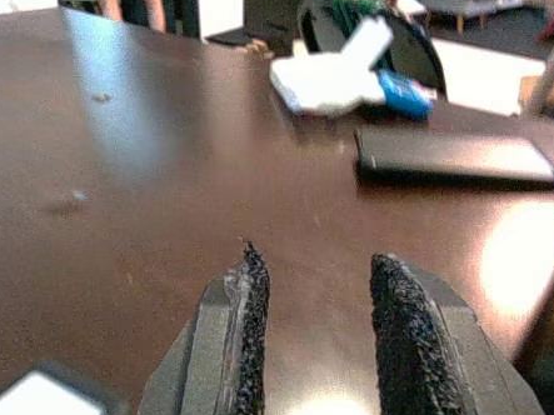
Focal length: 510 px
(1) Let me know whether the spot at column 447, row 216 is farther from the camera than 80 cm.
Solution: no
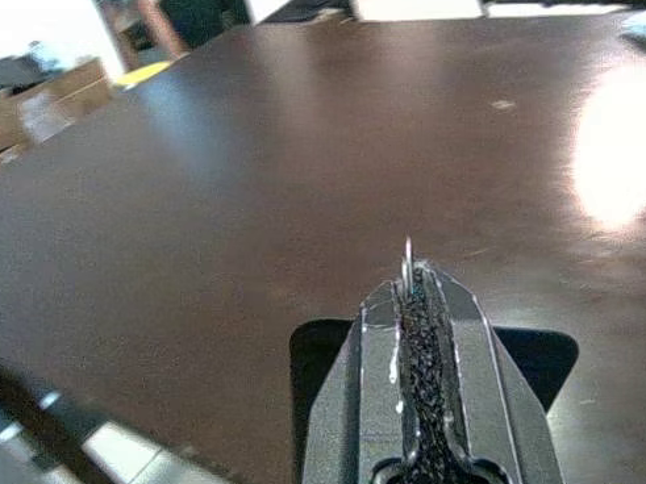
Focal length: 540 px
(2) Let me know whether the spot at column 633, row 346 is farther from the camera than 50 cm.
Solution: no
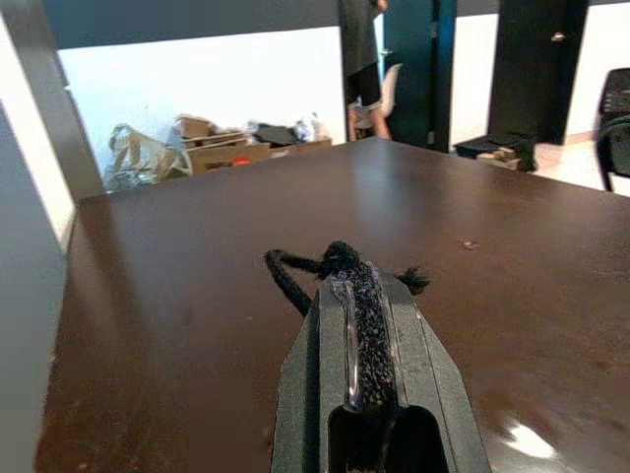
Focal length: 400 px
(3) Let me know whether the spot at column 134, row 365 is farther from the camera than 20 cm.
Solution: yes
